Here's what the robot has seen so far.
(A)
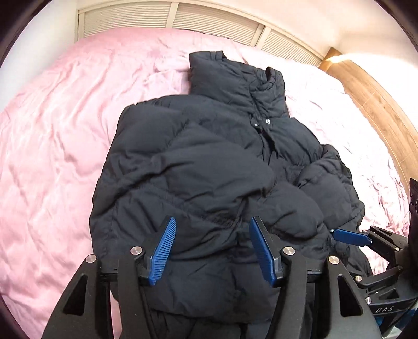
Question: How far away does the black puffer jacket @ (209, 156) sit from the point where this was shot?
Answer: about 16.7 centimetres

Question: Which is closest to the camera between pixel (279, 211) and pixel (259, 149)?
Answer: pixel (279, 211)

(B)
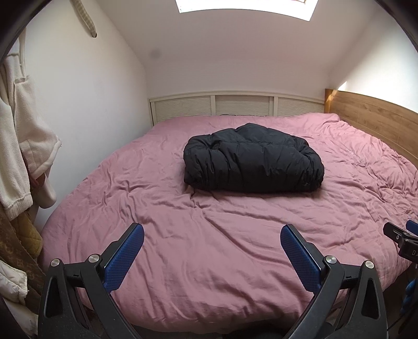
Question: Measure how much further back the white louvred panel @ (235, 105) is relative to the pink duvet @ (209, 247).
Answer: about 140.3 centimetres

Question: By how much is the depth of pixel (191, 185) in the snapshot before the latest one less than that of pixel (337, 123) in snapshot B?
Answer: 94.9 centimetres

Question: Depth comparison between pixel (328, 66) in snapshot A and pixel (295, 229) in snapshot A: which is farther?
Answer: pixel (328, 66) in snapshot A

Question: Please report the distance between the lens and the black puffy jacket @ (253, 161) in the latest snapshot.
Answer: about 49.9 centimetres

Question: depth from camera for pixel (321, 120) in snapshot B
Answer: about 118.7 centimetres

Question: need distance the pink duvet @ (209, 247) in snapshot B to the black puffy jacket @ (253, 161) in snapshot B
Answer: about 29.5 centimetres

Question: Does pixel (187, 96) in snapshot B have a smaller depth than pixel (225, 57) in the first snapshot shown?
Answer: nope

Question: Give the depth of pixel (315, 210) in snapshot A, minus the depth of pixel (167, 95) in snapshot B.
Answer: -154.1 centimetres

